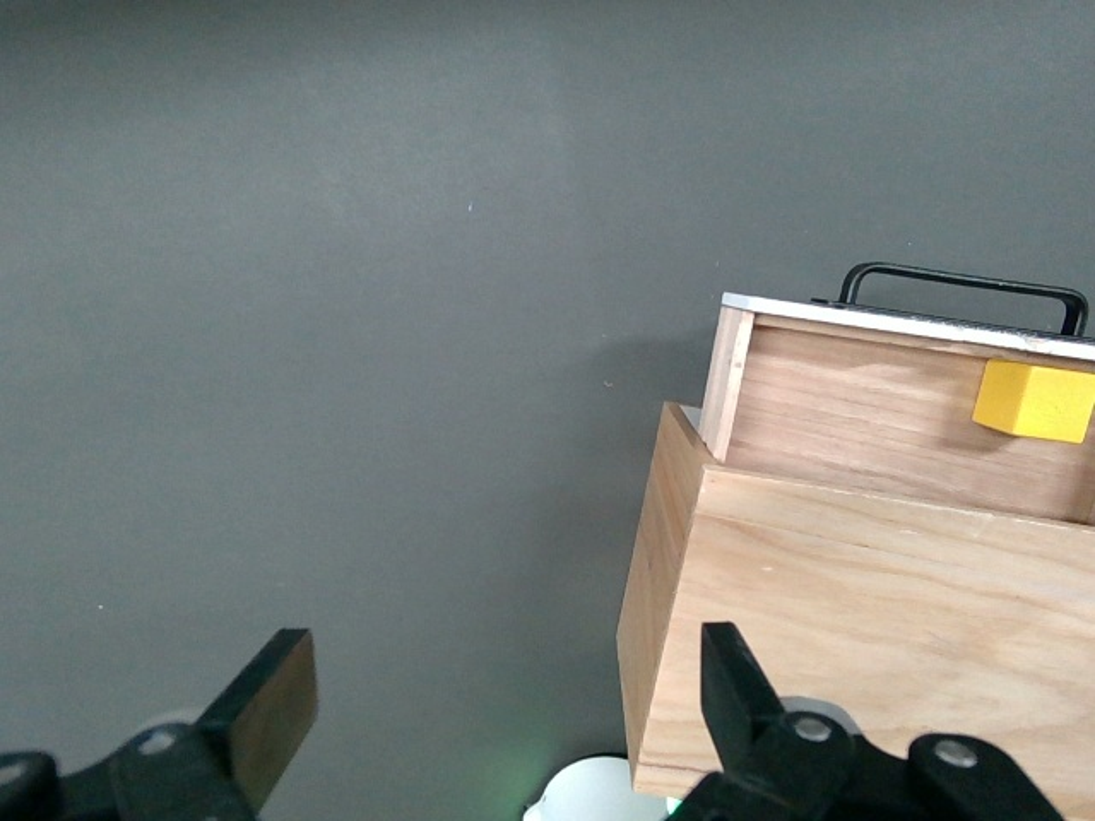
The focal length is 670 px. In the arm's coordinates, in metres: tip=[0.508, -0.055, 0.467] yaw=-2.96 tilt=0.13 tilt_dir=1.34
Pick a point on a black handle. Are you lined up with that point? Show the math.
Black handle: at (849, 286)
Going straight down, the gripper lands at: (568, 377)
Error right in the picture ≈ 0.195 m
Error up in the picture ≈ 0.084 m
Picture right, in the arm's axes = (cos(yaw), sin(yaw)) = (cos(-2.96), sin(-2.96)) = (-0.984, -0.181)
Picture up, in the arm's axes = (-sin(yaw), cos(yaw)) = (0.181, -0.984)
Move = error right × picture right + error up × picture up = 0.195 × (-0.984, -0.181) + 0.084 × (0.181, -0.984) = (-0.177, -0.118) m
Target = tip + move = (0.508, -0.055) + (-0.177, -0.118) = (0.331, -0.173) m
Distance to move = √((-0.177)² + (-0.118)²) = 0.213 m
Lined up (within 0.02 m)? 0.213 ≥ 0.02, so no
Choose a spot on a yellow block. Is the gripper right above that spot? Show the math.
Yellow block: at (1023, 401)
Going straight down, the gripper lands at: (568, 377)
Error right in the picture ≈ 0.311 m
Error up in the picture ≈ 0.006 m (measured in the arm's xy plane; from this camera angle, the point appears below the landing spot)
Picture right, in the arm's axes = (cos(yaw), sin(yaw)) = (cos(-2.96), sin(-2.96)) = (-0.984, -0.181)
Picture up, in the arm's axes = (-sin(yaw), cos(yaw)) = (0.181, -0.984)
Move = error right × picture right + error up × picture up = 0.311 × (-0.984, -0.181) + 0.006 × (0.181, -0.984) = (-0.305, -0.062) m
Target = tip + move = (0.508, -0.055) + (-0.305, -0.062) = (0.203, -0.117) m
Distance to move = √((-0.305)² + (-0.062)²) = 0.311 m
Lined up (within 0.02 m)? 0.311 ≥ 0.02, so no
